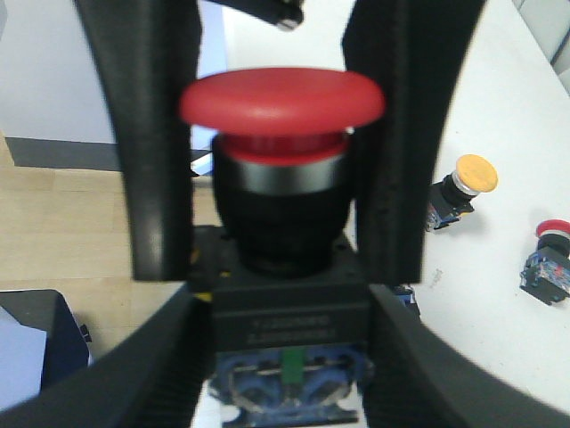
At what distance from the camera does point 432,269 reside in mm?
394

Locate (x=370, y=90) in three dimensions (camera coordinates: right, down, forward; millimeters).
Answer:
(16, -21, 80)

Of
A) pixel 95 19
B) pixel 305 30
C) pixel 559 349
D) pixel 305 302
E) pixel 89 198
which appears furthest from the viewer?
pixel 89 198

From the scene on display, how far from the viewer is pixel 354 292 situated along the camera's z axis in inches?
3.84

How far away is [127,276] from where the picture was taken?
3.533 ft

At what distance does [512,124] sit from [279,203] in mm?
520

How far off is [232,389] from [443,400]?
0.05 metres

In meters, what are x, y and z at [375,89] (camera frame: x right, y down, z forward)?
(0.017, -0.021, 0.081)

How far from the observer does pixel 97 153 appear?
3.804 ft

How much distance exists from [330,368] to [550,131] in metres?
0.54

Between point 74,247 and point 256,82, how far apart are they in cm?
112.8

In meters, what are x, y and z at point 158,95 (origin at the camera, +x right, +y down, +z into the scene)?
(-0.022, -0.019, 0.077)

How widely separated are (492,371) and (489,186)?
15.1cm

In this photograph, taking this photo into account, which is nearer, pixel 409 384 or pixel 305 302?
pixel 409 384

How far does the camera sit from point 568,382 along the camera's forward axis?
37.4 centimetres

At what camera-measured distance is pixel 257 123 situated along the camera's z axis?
73mm

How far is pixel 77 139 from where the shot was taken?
3.730 ft

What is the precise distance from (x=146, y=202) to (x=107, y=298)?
105.8 centimetres

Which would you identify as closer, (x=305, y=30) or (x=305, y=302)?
(x=305, y=302)

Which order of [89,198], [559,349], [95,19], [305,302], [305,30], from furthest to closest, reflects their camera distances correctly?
[89,198]
[305,30]
[559,349]
[305,302]
[95,19]

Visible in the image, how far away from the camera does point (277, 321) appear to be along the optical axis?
3.77 inches

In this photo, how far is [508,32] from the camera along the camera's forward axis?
62.2cm

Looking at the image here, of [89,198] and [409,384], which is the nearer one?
[409,384]
